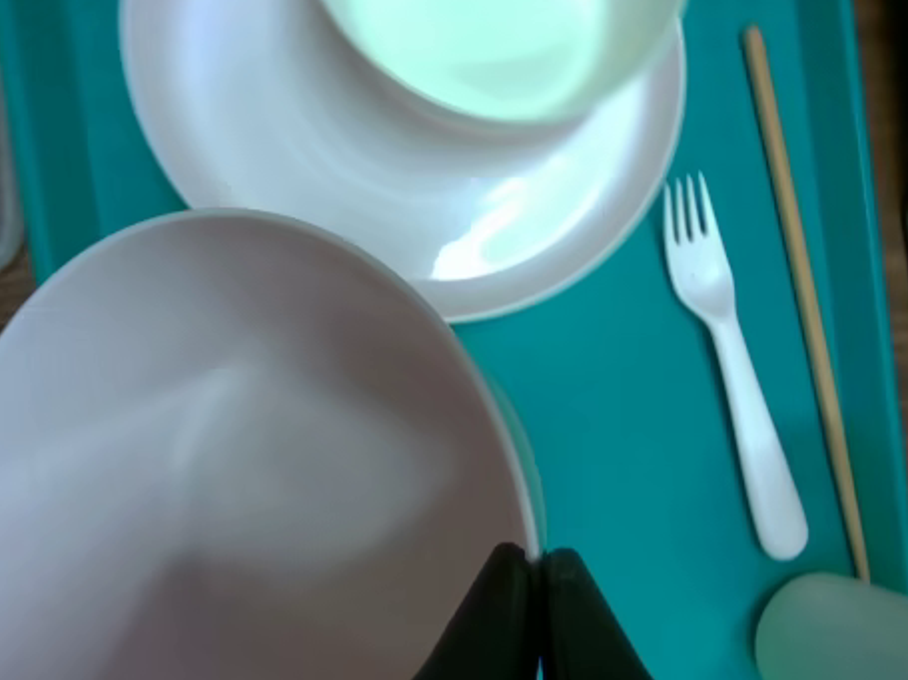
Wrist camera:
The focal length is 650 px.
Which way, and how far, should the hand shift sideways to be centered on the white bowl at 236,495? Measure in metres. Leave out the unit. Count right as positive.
-0.077
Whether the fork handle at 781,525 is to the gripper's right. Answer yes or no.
yes
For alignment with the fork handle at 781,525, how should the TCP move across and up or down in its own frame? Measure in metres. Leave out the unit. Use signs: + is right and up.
(0.100, -0.109)
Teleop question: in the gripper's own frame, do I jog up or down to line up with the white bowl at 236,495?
down
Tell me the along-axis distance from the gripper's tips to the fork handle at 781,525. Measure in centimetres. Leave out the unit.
13.4
